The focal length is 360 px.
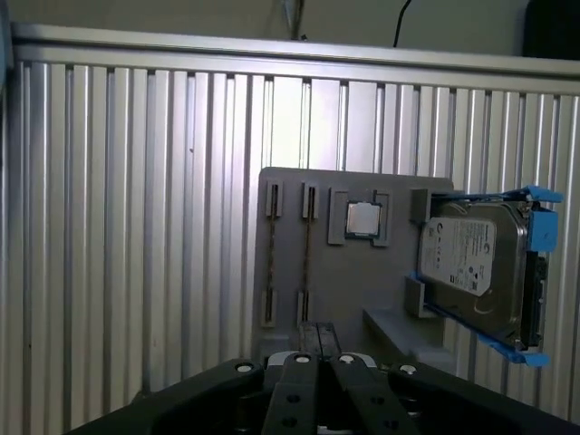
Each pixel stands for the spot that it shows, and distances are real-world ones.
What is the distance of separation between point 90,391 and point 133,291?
4.54 inches

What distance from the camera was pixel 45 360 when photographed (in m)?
0.36

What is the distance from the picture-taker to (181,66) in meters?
0.36

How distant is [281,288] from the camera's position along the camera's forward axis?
37.0 cm

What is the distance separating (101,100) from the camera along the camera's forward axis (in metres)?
0.36

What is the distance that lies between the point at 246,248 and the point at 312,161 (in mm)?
113

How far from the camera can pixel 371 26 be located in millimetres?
645

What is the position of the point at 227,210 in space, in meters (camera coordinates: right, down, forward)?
(-0.066, -0.011, 0.372)

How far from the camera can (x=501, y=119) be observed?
387 mm

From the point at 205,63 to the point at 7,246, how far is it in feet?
0.89

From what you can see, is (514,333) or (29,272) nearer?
(514,333)

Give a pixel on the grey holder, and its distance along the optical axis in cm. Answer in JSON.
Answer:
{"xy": [362, 281], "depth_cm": 37.7}

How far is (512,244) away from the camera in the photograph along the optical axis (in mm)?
241

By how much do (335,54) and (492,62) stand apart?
17.0cm

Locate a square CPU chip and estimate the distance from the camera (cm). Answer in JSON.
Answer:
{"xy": [364, 219], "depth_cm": 36.2}

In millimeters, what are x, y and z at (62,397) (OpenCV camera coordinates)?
(-236, 182, 367)

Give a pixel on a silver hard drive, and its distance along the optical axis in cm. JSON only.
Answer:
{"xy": [471, 264], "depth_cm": 28.5}

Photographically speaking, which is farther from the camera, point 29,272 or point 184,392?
point 29,272

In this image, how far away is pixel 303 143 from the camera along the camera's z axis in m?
0.37

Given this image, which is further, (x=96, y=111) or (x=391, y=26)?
(x=391, y=26)

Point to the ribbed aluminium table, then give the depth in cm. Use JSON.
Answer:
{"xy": [136, 227], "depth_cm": 36.5}
